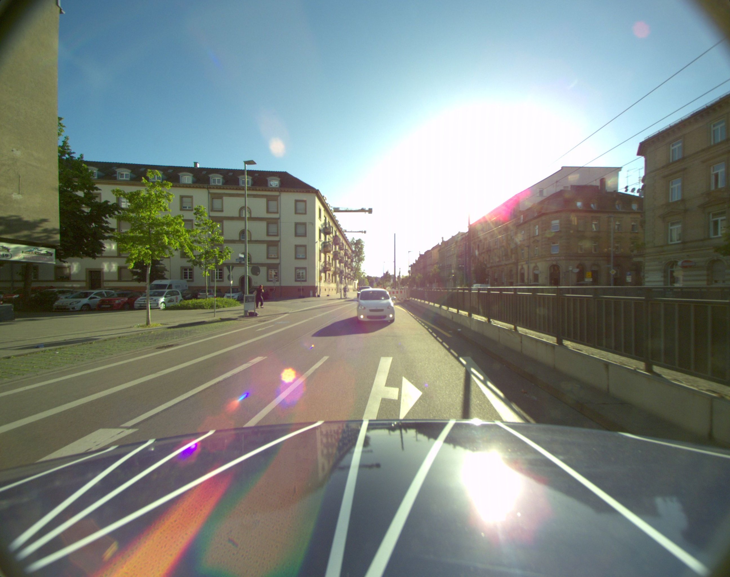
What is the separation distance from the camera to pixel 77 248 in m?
18.5

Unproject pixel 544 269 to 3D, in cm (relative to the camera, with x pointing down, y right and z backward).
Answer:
(-356, 2875, -4142)

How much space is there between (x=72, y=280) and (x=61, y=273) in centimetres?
175

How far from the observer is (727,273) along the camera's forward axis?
19971 mm

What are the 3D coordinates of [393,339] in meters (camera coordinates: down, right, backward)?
(1.56, 0.86, -8.28)

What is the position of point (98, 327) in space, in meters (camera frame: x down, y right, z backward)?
(1.53, -11.32, -10.83)

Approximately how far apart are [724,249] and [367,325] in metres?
25.6

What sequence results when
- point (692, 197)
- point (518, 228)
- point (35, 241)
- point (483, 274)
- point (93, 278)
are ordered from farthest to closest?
point (483, 274) > point (518, 228) > point (93, 278) > point (692, 197) > point (35, 241)

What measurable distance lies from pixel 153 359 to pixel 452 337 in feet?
28.4

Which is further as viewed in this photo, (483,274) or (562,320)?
(483,274)

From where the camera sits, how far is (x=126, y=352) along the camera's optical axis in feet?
24.9

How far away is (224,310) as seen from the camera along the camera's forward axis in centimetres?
1813

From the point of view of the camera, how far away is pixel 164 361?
6.69m

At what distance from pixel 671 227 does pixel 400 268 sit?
29.6 meters

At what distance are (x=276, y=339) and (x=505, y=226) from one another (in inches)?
2244

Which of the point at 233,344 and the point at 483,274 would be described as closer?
the point at 233,344

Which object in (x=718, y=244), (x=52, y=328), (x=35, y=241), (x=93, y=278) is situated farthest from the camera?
(x=93, y=278)

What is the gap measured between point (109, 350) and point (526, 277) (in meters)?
53.8

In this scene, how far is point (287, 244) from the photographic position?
35.9m

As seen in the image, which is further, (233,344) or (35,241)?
(35,241)

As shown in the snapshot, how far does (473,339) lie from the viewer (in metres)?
7.44

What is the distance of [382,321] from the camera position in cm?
1246

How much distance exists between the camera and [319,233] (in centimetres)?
3793
